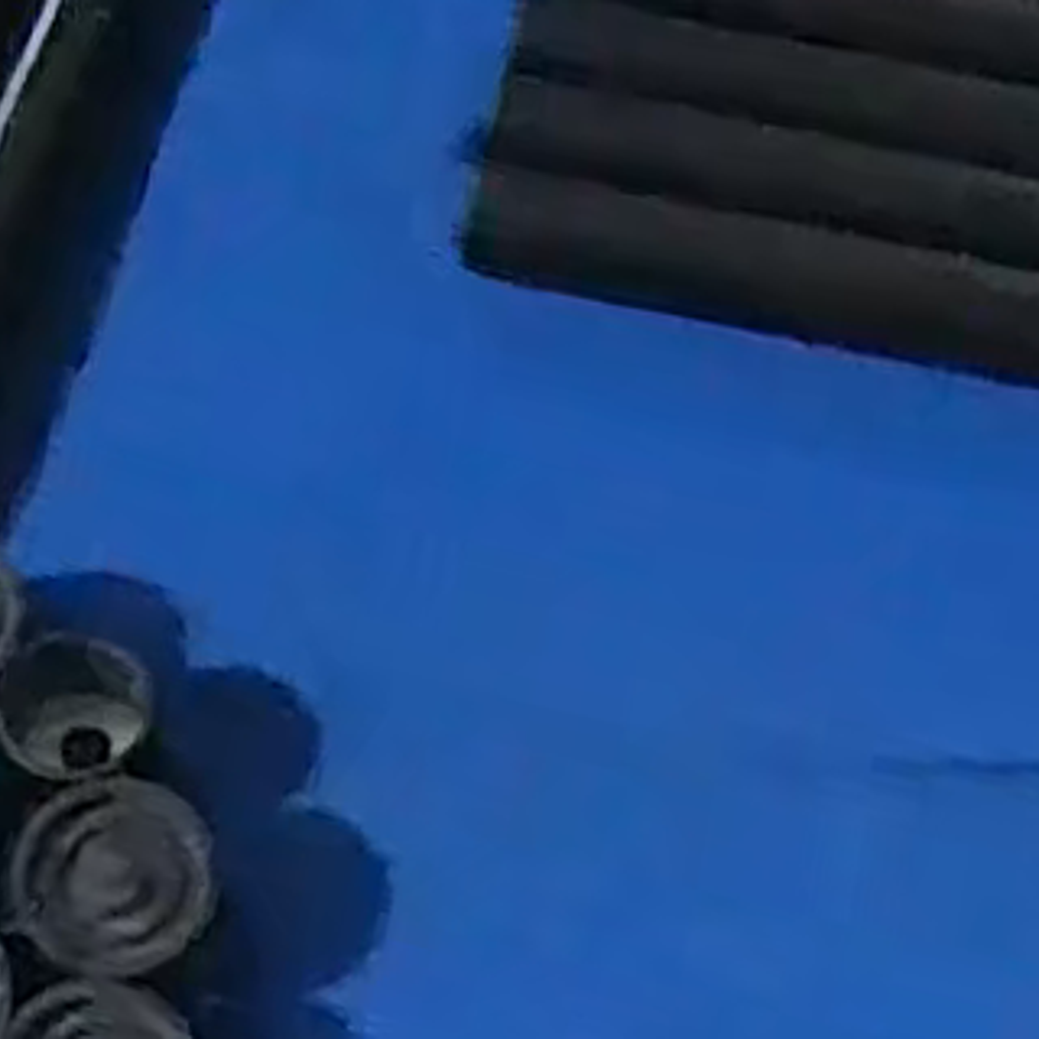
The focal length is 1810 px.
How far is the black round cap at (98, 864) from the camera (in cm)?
33.3
